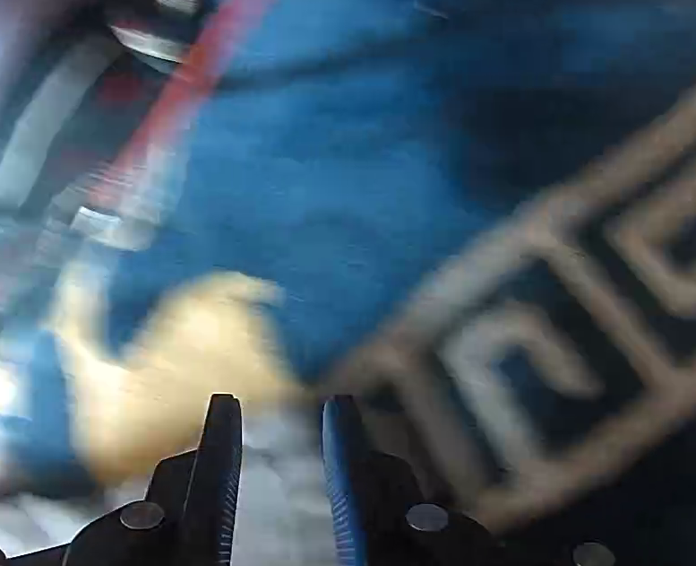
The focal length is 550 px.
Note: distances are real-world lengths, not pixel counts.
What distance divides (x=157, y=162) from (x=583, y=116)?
21.3 centimetres

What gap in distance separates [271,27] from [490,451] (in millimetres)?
193

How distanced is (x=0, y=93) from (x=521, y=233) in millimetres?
334

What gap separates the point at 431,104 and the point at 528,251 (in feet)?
0.196

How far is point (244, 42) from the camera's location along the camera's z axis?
23.7cm

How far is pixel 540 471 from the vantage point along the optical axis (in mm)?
124

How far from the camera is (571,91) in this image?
0.146m

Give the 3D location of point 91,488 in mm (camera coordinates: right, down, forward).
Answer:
(-135, 112, 258)

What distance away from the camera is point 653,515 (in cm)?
10.6

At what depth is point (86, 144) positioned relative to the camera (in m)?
0.296

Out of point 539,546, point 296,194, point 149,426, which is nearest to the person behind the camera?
point 539,546

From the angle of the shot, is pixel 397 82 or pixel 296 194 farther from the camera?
pixel 296 194

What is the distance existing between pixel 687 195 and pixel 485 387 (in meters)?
0.074

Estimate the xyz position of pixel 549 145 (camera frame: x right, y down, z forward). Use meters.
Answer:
(0.058, -0.038, 0.145)

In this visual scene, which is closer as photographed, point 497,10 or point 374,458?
point 374,458

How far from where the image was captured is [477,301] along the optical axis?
145 millimetres

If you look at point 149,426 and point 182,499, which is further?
point 149,426

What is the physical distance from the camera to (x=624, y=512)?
110 mm

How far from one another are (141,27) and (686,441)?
1.031 feet

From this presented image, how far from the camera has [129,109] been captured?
11.22 inches

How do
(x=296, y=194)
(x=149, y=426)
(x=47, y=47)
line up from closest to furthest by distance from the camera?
(x=296, y=194), (x=149, y=426), (x=47, y=47)

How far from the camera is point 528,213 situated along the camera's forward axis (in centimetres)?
14.2

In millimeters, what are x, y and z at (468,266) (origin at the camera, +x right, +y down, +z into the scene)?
(33, -4, 149)
